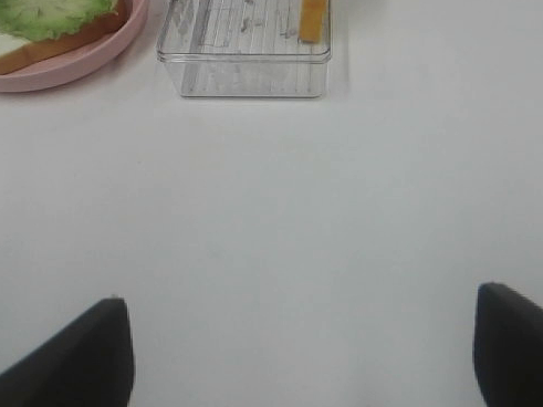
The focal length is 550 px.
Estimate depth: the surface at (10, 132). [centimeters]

44.1 centimetres

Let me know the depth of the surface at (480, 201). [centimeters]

37.9 centimetres

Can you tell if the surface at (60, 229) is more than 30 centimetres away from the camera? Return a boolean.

True

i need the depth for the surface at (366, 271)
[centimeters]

35.6 centimetres

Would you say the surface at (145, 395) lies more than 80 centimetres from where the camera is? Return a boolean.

False

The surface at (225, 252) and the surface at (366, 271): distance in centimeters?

9.4 centimetres

